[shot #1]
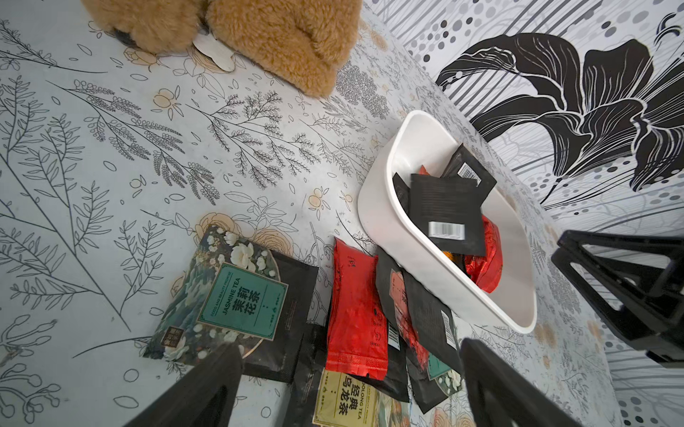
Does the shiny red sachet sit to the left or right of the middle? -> right
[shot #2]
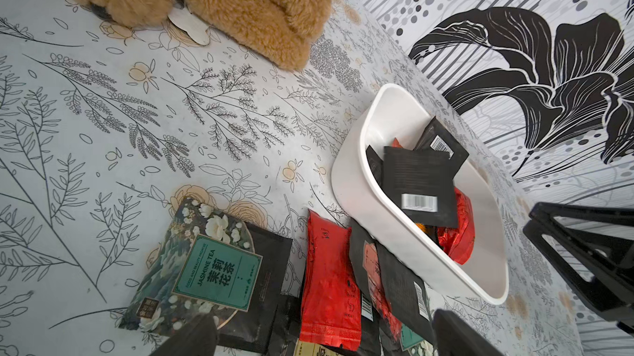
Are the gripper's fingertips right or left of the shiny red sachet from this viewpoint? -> left
